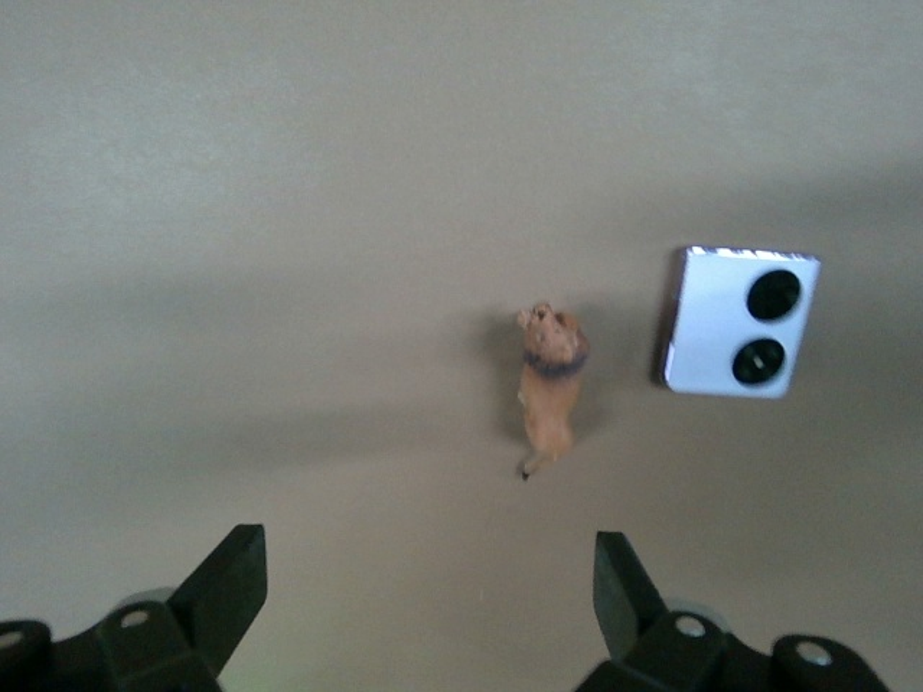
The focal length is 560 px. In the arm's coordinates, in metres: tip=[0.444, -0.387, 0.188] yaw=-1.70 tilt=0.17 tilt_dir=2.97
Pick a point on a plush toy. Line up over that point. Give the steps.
Plush toy: at (555, 352)
Where the gripper would land: (451, 373)
Gap right in the image ≈ 0.052 m
Gap up in the image ≈ 0.033 m
Image right, in the arm's axes = (cos(yaw), sin(yaw)) = (cos(-1.70), sin(-1.70)) = (-0.129, -0.992)
Image up, in the arm's axes = (-sin(yaw), cos(yaw)) = (0.992, -0.129)
Move = gap right × image right + gap up × image up = 0.052 × (-0.129, -0.992) + 0.033 × (0.992, -0.129) = (0.026, -0.056) m
New position = tip + move = (0.444, -0.387) + (0.026, -0.056) = (0.470, -0.443) m
Length of the move = √(0.026² + (-0.056)²) = 0.062 m
Lined up before the move (within 0.02 m)? 0.062 ≥ 0.02, so no
